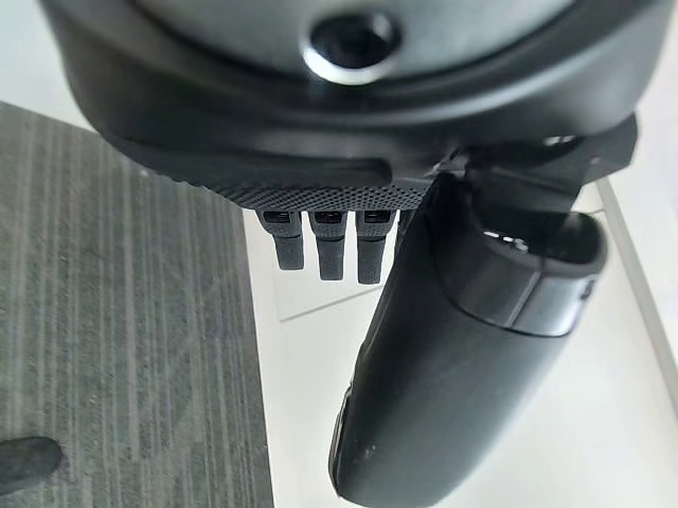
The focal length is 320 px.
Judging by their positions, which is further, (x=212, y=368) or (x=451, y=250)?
(x=212, y=368)

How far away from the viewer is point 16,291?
447 millimetres

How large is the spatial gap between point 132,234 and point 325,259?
57.0cm

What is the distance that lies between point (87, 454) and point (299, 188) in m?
0.595

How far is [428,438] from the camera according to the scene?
0.214 feet

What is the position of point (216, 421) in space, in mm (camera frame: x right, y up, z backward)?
(-258, -298, -613)

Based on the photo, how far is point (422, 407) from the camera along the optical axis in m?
0.062

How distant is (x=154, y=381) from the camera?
1.806 feet

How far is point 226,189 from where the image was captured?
0.077 meters

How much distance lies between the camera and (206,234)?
0.710 meters

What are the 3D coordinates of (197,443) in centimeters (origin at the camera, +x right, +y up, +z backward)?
(-27.6, -31.9, -57.5)

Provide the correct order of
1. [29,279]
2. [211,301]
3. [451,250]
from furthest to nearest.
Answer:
[211,301] > [29,279] > [451,250]

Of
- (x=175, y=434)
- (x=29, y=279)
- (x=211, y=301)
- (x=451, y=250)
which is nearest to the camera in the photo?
(x=451, y=250)

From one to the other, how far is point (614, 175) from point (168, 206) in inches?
28.66

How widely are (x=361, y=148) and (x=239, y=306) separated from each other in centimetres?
72.7

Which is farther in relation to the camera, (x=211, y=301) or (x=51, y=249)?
(x=211, y=301)

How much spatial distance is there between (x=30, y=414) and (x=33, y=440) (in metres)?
0.035

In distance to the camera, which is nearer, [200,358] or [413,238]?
[413,238]

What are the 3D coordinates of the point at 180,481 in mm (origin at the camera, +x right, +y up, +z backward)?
(-287, -362, -538)

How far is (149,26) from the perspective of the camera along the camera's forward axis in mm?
40

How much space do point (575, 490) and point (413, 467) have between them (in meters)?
0.403

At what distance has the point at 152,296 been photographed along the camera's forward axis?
587mm

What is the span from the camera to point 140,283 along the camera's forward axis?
578 millimetres
